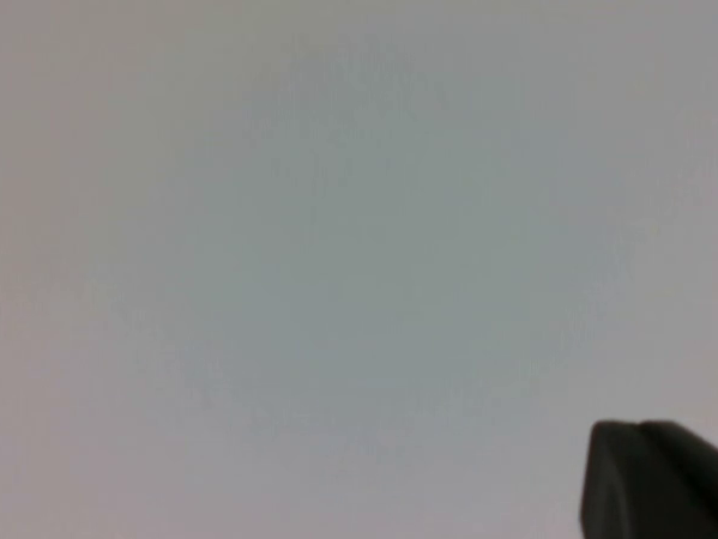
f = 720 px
Is the point at (427,2) less than 89 centimeters away from where the picture was taken?

Yes.

Tell me how far into the scene the point at (360,66) sits, measured from the camera.

About 49.3 centimeters.

What's the depth of the point at (360,146) in this frame?

About 50.5 centimeters.

What distance is the point at (359,304) from the camera at?

About 53.0 centimeters.

